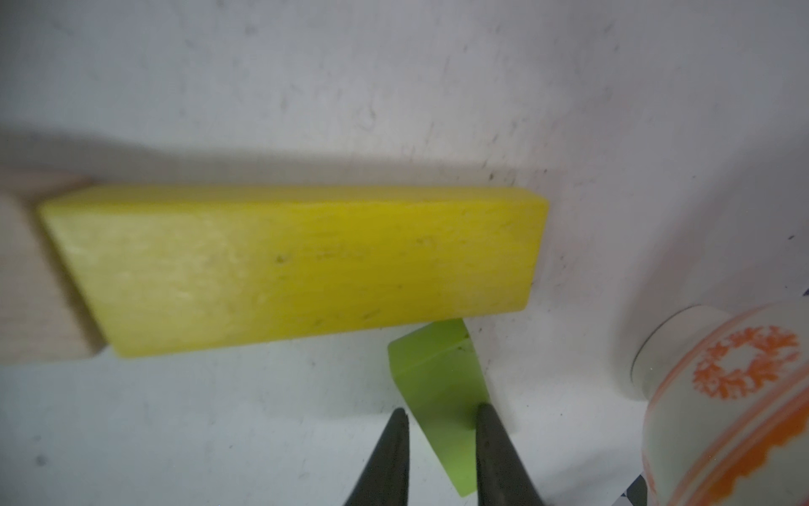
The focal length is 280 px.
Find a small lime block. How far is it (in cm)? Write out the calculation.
Location: (432, 363)
Edges: (418, 424), (488, 392)
Apparent span = sqrt((488 - 418)**2 + (424 - 392)**2) = 77 px
True span ~ 2.3 cm
Depth = focal length * true span / apparent span = 280 * 2.3 / 77 = 8.4 cm
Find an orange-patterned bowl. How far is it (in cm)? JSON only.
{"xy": [721, 395], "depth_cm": 8.5}
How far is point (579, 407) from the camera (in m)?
0.130
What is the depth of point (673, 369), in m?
0.103
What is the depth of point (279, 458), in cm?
9.3
